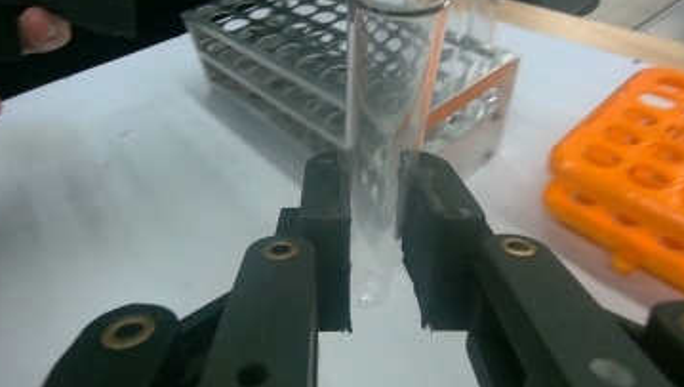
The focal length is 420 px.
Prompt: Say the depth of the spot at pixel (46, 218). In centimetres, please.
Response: approximately 28.5 cm

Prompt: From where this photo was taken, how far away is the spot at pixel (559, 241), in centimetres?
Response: approximately 23.1 cm

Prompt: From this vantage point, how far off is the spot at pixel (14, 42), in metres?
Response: approximately 0.200 m

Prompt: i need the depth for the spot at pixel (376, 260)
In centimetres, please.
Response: approximately 9.8 cm

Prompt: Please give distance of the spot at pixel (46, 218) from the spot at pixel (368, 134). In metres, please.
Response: approximately 0.295 m

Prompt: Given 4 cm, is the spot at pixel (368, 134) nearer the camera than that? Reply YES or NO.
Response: NO

